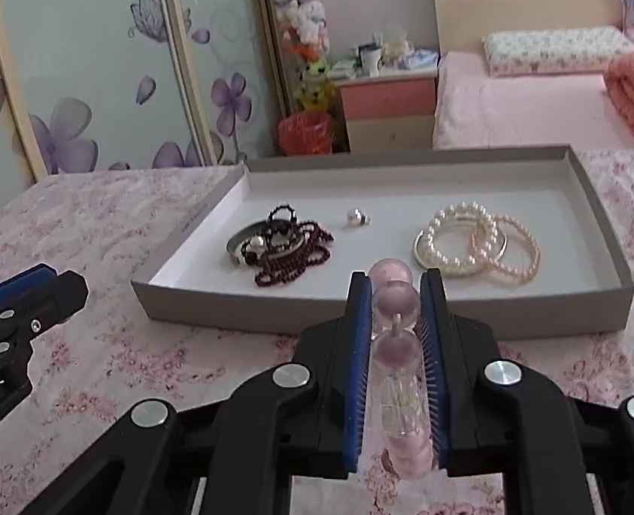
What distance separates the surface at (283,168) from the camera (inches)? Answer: Its depth is about 18.2 inches.
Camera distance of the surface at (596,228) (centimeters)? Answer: About 28.4 centimeters from the camera.
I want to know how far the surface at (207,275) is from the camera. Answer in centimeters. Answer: I'd estimate 36.8 centimeters.
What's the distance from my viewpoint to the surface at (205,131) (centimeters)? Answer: It's about 173.9 centimeters away.
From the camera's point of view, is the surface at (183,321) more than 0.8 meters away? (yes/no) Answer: No
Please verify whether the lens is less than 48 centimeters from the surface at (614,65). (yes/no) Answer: No
